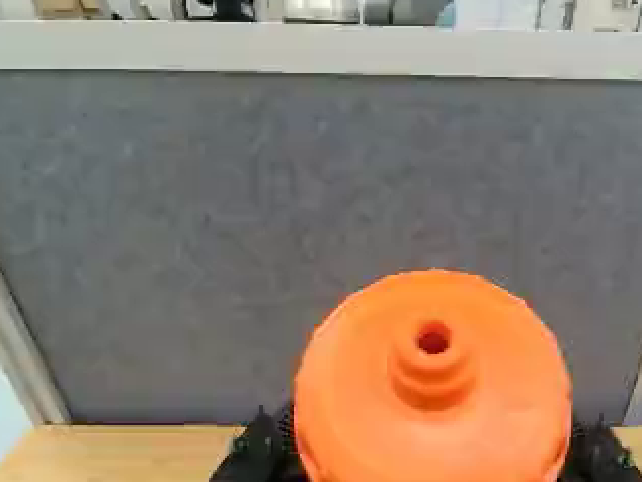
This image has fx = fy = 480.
What distance separates the surface at (349,254) from the camera? (in centimeters) Return JSON.
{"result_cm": 59.6}

Ranking the surface at (410,88) and the surface at (100,175) by distance from the camera, which comes out farther? Return JSON.
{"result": "surface at (100,175)"}

Say the depth of the surface at (590,231). (in centimeters) Return JSON.
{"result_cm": 53.0}

Say which is more distant from the camera: the surface at (628,229) or the surface at (41,383). Return JSON.
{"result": "surface at (41,383)"}

What's the camera's distance to the surface at (618,96)? (in centimeters) Return JSON.
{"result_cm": 46.9}

